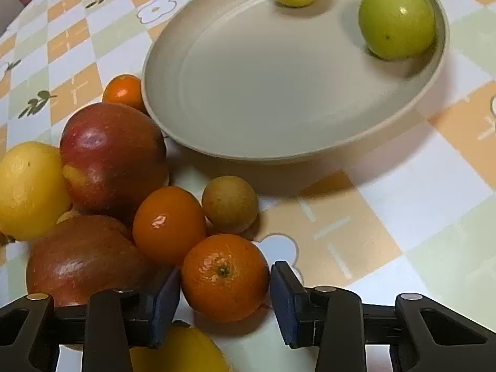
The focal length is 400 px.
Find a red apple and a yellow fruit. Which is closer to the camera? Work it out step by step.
Red apple: pixel (112, 150), depth ≈ 19.0 cm
Yellow fruit: pixel (27, 190), depth ≈ 21.1 cm
Comparison: 19.0 < 21.1
Closer: red apple
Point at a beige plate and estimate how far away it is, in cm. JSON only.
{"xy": [247, 78], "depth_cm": 24.9}
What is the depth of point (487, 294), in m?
0.136
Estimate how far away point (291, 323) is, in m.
0.098
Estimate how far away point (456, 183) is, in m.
0.167
